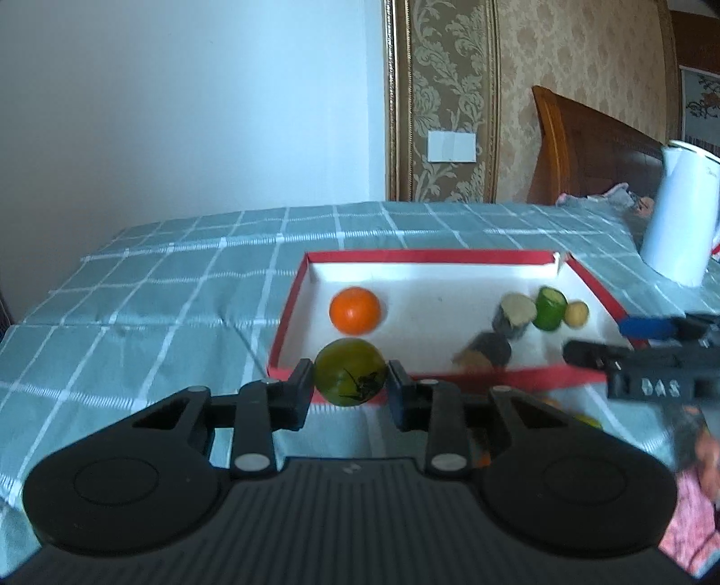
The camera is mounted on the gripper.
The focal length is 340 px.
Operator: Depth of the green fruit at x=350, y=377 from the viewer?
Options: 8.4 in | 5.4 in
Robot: 5.4 in
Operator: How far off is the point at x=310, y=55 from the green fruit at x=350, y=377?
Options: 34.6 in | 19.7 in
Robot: 34.6 in
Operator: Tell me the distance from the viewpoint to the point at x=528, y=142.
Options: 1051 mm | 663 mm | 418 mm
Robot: 1051 mm
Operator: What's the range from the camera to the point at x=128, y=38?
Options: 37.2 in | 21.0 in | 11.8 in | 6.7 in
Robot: 21.0 in
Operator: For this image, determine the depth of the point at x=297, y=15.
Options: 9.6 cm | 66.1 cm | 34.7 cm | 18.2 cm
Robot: 66.1 cm
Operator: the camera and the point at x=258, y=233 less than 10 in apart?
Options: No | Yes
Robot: No
